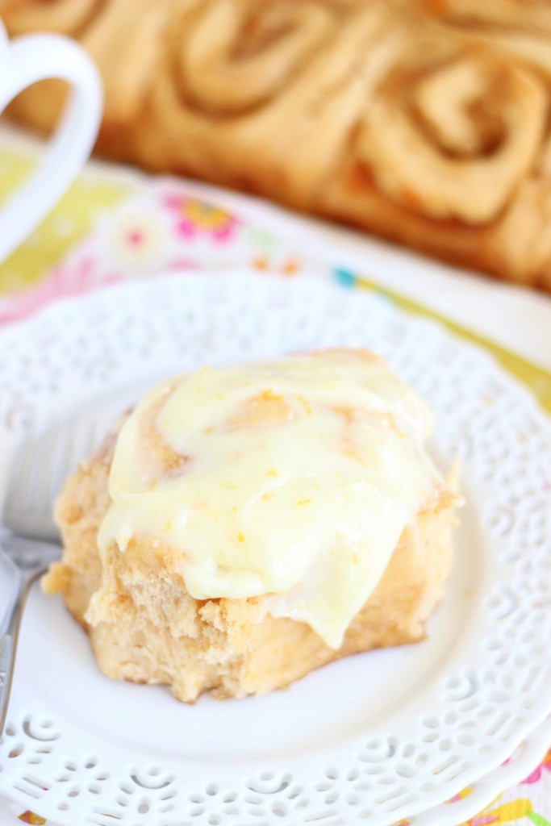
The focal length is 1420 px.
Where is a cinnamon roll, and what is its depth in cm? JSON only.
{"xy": [257, 525], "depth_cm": 30.0}
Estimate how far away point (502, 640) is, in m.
0.321
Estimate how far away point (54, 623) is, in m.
0.326
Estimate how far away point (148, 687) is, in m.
0.318
